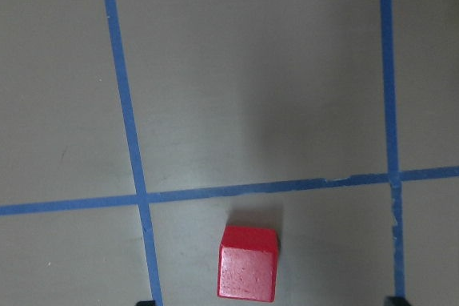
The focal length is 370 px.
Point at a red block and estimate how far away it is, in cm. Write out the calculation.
Pixel: (248, 251)
Opposite edges: (244, 299), (250, 228)
Size in pixels = √((250 − 244)² + (299 − 228)²) = 71 px
True size ≈ 6.3 cm
Depth = focal length × true size / size in pixels = 370 × 6.3 / 71 = 32.8 cm
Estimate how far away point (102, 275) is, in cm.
37.4
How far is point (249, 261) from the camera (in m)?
0.31
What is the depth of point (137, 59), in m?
0.33
